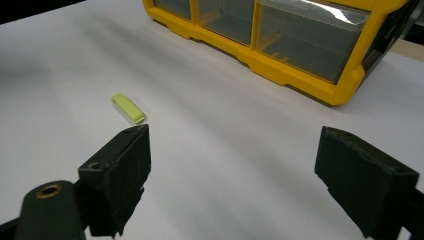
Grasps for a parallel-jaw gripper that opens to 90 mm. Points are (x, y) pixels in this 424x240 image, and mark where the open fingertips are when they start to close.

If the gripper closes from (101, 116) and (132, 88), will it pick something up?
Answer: Yes

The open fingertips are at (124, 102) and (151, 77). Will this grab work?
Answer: No

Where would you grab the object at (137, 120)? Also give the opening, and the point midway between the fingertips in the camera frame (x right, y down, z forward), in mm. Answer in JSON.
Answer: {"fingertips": [[115, 117], [142, 102]], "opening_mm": 38, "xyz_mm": [-103, -12, 271]}

